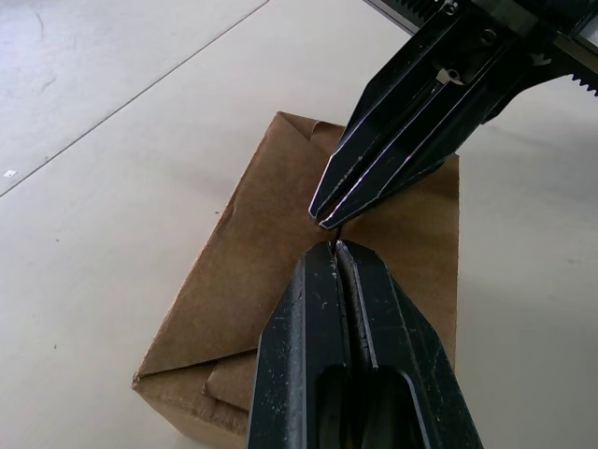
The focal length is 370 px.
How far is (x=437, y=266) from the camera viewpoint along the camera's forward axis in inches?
4.07

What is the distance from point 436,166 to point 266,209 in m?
0.049

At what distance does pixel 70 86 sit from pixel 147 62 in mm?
51

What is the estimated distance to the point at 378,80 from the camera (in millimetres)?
105

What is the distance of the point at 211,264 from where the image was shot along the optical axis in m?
0.097

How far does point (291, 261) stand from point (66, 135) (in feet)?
0.588

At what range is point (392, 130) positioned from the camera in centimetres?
10.4

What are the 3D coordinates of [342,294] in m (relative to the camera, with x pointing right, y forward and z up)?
(0.009, 0.072, -0.014)

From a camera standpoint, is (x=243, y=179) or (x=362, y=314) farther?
(x=243, y=179)

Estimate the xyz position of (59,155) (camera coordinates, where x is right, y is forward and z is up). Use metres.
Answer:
(-0.130, 0.199, 0.036)

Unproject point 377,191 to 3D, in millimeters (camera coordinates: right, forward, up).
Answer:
(21, 97, 8)

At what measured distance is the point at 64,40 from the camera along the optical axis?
0.859ft

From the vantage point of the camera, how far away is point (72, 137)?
0.681ft

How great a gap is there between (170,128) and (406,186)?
16.2 cm

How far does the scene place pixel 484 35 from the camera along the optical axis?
100mm

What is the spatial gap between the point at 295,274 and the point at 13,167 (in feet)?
0.620

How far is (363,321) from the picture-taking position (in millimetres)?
63

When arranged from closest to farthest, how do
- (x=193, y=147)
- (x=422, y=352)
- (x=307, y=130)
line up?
(x=422, y=352) < (x=307, y=130) < (x=193, y=147)

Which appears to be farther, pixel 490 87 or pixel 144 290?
pixel 144 290

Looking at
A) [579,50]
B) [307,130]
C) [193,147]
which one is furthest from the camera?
[193,147]

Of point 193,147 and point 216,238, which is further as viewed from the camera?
point 193,147

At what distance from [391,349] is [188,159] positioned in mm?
172

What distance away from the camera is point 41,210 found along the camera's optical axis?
17.9 cm
